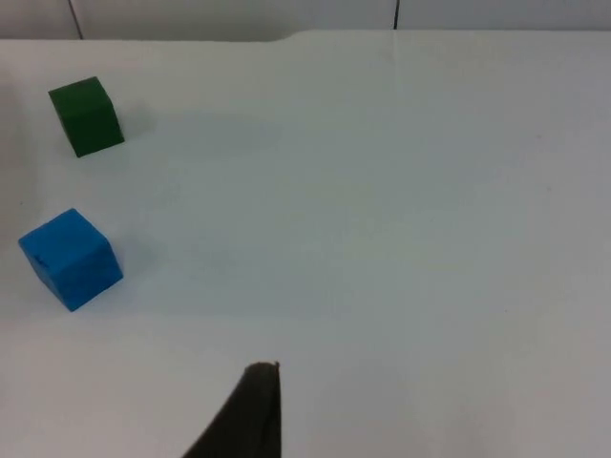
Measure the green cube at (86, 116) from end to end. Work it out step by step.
Real size ≈ 6.6 cm
Edges: (75, 83), (98, 149)
Size in pixels = √((98 − 75)² + (149 − 83)²) = 70 px
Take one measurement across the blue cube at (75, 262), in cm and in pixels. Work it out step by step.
Real size ≈ 6.6 cm
Edges: (48, 222), (97, 294)
Size in pixels = √((97 − 48)² + (294 − 222)²) = 87 px
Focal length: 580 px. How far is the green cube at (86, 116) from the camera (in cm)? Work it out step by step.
Distance from the camera = focal length × real size / size in pixels = 580 × 6.6 / 70 = 54.7 cm
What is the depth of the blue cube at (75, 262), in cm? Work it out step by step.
Distance from the camera = focal length × real size / size in pixels = 580 × 6.6 / 87 = 44.0 cm
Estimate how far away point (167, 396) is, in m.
0.415
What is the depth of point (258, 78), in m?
0.662
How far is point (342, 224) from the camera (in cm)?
51.8
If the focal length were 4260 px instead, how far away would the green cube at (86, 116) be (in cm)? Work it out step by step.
Distance from the camera = focal length × real size / size in pixels = 4260 × 6.6 / 70 = 401.7 cm
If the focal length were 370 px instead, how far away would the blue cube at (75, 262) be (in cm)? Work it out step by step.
Distance from the camera = focal length × real size / size in pixels = 370 × 6.6 / 87 = 28.1 cm
